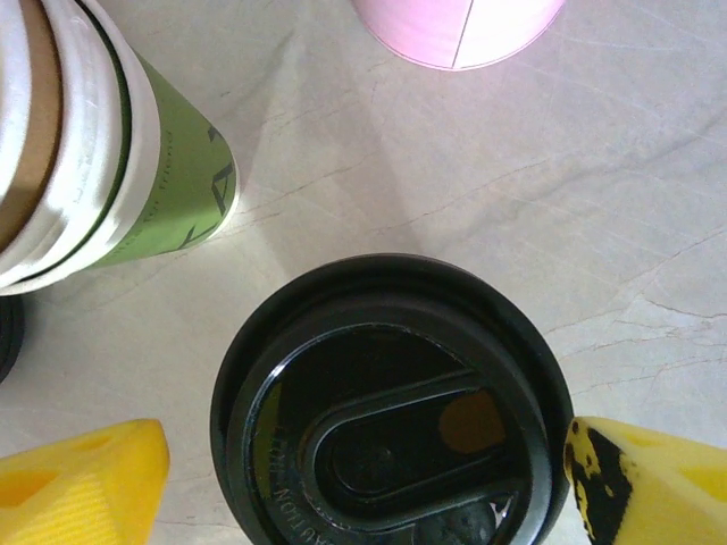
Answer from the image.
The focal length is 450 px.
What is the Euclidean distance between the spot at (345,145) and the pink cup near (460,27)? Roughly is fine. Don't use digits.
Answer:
seventy-one millimetres
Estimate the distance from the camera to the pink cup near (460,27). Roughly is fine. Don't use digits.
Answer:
one hundred sixty-seven millimetres
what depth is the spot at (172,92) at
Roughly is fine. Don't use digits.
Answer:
one hundred forty-five millimetres
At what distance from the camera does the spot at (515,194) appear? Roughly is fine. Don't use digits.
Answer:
two hundred seven millimetres
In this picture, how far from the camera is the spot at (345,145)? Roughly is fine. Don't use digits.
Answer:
two hundred thirteen millimetres
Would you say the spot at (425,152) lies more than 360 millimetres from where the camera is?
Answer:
nope
